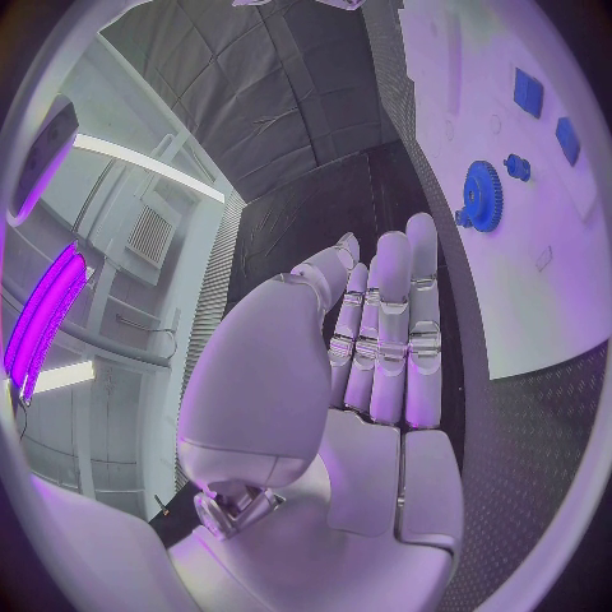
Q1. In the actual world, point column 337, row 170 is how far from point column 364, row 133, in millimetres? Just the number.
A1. 303

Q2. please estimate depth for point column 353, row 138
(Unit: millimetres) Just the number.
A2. 926

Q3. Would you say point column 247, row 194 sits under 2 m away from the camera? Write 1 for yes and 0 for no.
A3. 1

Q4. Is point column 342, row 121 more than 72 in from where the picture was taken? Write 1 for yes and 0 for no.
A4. 0

